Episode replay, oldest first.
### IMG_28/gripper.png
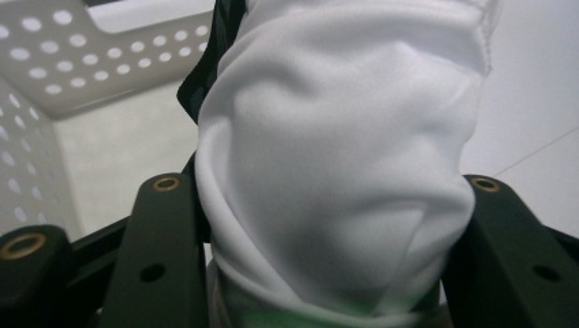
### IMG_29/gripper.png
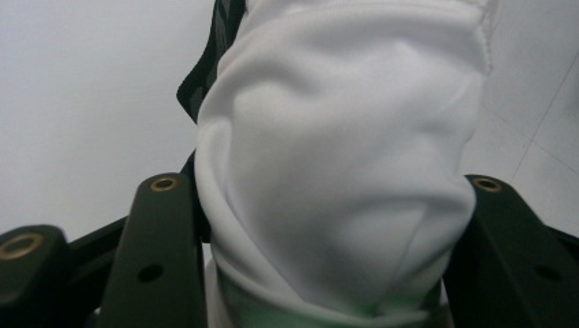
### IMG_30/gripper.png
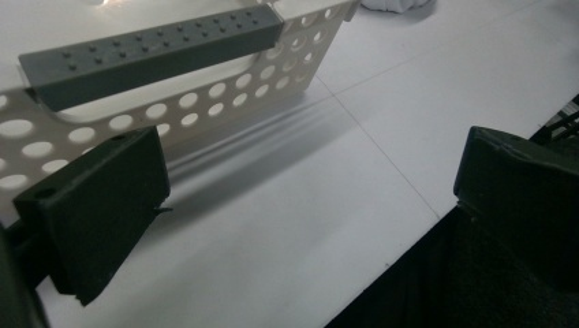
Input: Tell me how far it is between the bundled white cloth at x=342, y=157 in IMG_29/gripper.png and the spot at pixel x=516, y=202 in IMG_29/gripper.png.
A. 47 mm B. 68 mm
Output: A
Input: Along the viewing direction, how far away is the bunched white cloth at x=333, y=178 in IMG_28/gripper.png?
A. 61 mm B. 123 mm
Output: A
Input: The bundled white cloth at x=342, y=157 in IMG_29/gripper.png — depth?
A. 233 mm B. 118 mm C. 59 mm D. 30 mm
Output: C
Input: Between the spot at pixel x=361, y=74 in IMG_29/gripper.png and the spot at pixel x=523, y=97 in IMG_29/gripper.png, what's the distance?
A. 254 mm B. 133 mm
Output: A
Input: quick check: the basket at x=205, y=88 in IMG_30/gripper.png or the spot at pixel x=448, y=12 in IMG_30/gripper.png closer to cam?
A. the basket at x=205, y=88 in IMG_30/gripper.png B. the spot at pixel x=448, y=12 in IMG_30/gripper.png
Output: A
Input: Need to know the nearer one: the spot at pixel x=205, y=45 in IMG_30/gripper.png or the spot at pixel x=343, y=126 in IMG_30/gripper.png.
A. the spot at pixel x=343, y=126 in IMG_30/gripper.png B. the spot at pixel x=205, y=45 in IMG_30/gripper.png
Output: B
